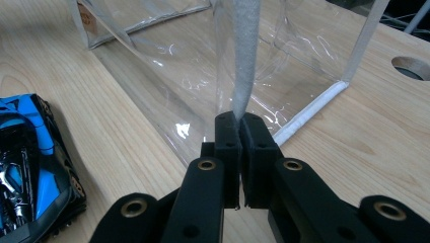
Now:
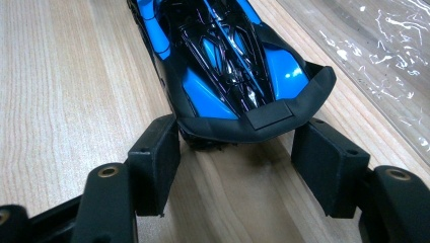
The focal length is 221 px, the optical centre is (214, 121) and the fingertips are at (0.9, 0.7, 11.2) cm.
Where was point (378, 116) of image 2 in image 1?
[174, 163]
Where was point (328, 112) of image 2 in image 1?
[137, 169]
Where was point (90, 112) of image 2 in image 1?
out of view
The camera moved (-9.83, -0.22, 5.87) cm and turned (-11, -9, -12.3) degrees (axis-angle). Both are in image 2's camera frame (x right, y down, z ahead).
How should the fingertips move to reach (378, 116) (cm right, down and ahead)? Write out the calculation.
In image 1: (174, 163)
Lens distortion: small
With the camera's turn undone = (174, 163) rotated by (11, 9, 12.3) degrees = (206, 114)
Shift in x = 206 - 378 = -172 px
Pixels from centre = 206 - 214 = -8 px
Depth = (focal length * move right - pixels from centre * move ahead) / shift = (221 * (-9.83) - (-8) * 5.87) / (-172) = (-2172.43 - (-46.96)) / (-172) = -2125.47 / (-172) = 12.4 cm
Right of the camera = (x - centre x) * depth / focal length = (378 - 214) * 12.4 / 221 = 9.2 cm
Down from the camera = (y - centre y) * depth / focal length = (116 - 121) * 12.4 / 221 = -0.3 cm
From the fingertips = (right, down, depth) - fingertips = (9.2, -0.3, 12.4) - (0.9, 0.7, 11.2) = (8.3, -1.0, 1.2) cm
Between the fingers? no
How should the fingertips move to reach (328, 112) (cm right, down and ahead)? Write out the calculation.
In image 1: (137, 169)
Lens distortion: small
With the camera's turn undone = (137, 169) rotated by (11, 9, 12.3) degrees = (171, 112)
Shift in x = 171 - 328 = -157 px
Pixels from centre = 171 - 214 = -43 px
Depth = (focal length * move right - pixels from centre * move ahead) / shift = (221 * (-9.83) - (-43) * 5.87) / (-157) = (-2172.43 - (-252.41)) / (-157) = -1920.02 / (-157) = 12.2 cm
Right of the camera = (x - centre x) * depth / focal length = (328 - 214) * 12.2 / 221 = 6.3 cm
Down from the camera = (y - centre y) * depth / focal length = (112 - 121) * 12.2 / 221 = -0.5 cm
From the fingertips = (right, down, depth) - fingertips = (6.3, -0.5, 12.2) - (0.9, 0.7, 11.2) = (5.4, -1.2, 1.0) cm
Between the fingers? no
